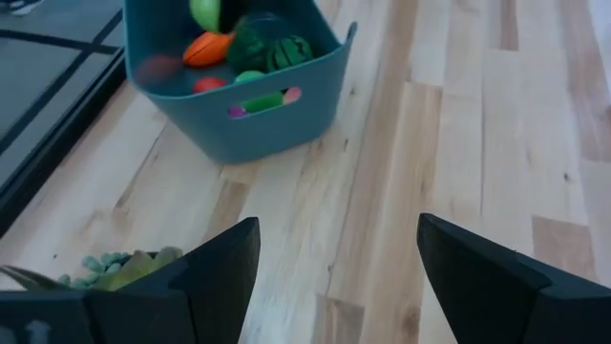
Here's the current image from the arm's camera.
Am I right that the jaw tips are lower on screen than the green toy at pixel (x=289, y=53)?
yes
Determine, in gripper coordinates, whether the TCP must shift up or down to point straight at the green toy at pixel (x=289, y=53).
up
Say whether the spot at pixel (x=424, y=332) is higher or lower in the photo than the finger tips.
lower
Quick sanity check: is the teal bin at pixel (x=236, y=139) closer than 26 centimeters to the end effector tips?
yes
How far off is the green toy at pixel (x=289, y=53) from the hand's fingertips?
roughly 27.4 centimeters
